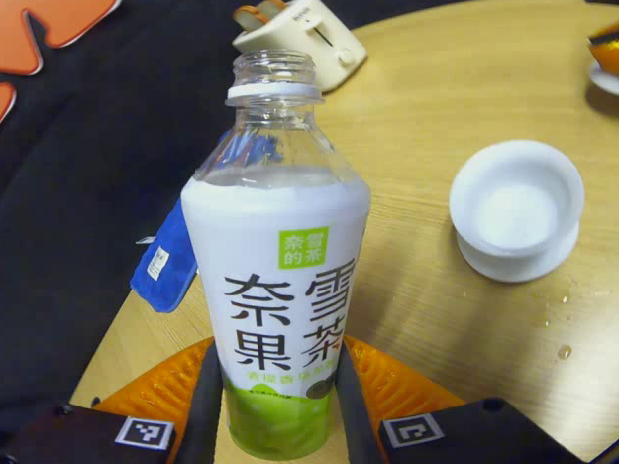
the bottle at (x=275, y=197) how wide
Answer in meters. A rough figure will do. Digits only.
Answer:
0.05
